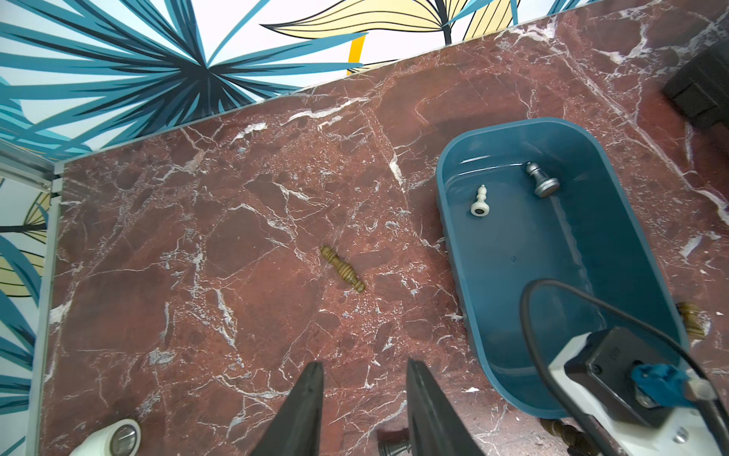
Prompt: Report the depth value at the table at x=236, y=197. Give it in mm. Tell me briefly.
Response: The depth of the table at x=236, y=197 is 340 millimetres.

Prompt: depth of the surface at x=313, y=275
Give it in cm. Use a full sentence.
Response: The surface at x=313, y=275 lies at roughly 30.5 centimetres from the camera.

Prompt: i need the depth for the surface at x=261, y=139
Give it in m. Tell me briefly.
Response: The surface at x=261, y=139 is at a depth of 0.362 metres.

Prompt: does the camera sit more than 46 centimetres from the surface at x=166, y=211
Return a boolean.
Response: false

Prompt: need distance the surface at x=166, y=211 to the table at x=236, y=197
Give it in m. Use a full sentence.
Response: The segment joining the surface at x=166, y=211 and the table at x=236, y=197 has a length of 0.098 metres.

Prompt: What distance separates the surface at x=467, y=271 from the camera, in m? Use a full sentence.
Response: From the viewpoint of this photo, the surface at x=467, y=271 is 0.288 metres away.

